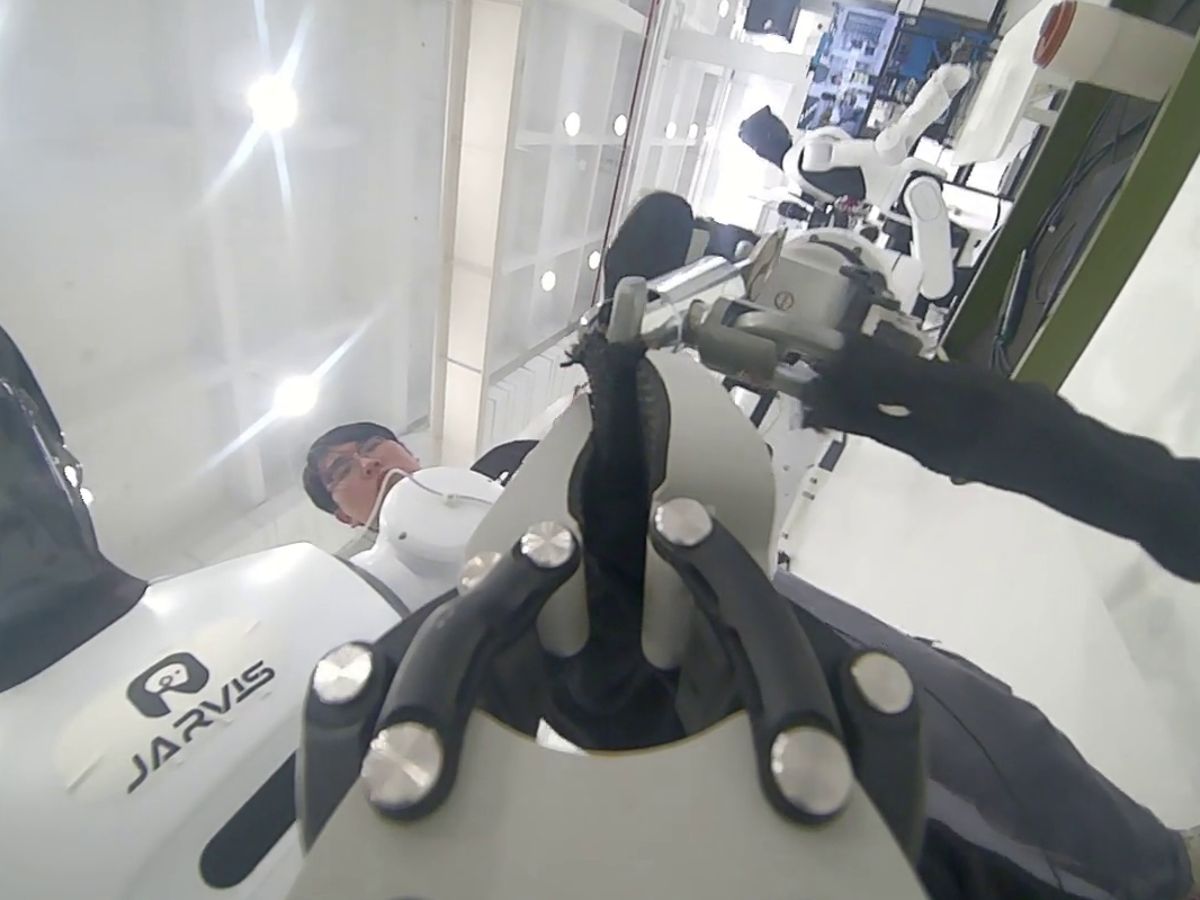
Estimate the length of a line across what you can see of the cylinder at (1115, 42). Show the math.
Real span ≈ 7.8 cm
Opposite edges: (1102, 87), (1125, 12)
Span in pixels = √((1125 − 1102)² + (87 − 12)²) = 78 px
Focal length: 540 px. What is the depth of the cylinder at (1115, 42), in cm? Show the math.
Distance = focal length × real span / span in pixels = 540 × 7.8 / 78 = 54.0 cm
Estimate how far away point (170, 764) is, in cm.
22.0
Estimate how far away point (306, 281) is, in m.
4.262
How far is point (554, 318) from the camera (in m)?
6.853
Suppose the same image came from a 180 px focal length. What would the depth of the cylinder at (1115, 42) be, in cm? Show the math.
Distance = focal length × real span / span in pixels = 180 × 7.8 / 78 = 18.0 cm
